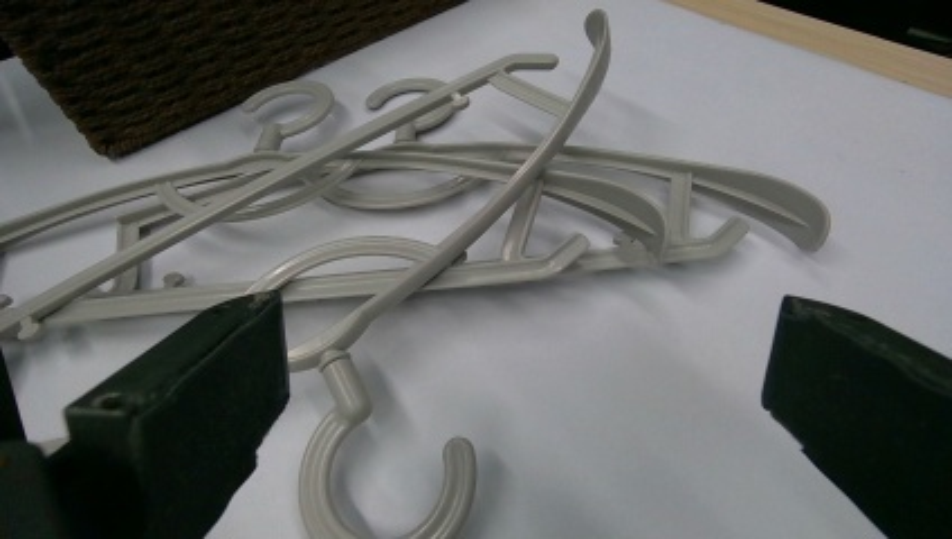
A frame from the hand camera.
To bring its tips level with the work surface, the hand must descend 0.10 meters.
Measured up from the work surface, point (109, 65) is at 0.05 meters.
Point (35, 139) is 0.00 meters above the work surface.
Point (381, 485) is 0.00 meters above the work surface.
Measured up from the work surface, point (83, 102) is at 0.04 meters.
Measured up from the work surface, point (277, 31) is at 0.04 meters.
